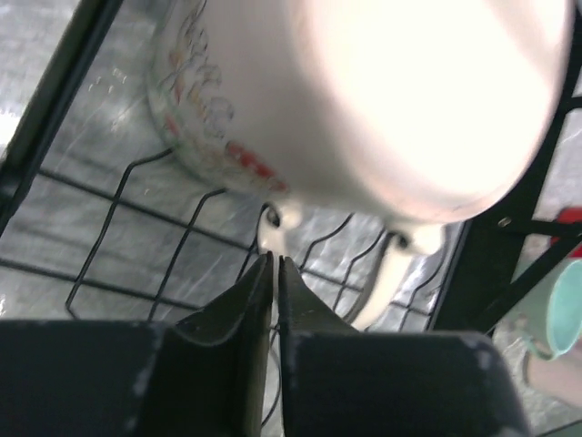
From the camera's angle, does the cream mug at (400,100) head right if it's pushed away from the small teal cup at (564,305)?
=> no
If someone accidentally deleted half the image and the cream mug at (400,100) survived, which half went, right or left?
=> left
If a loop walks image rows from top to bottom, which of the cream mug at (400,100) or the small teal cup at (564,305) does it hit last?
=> the small teal cup
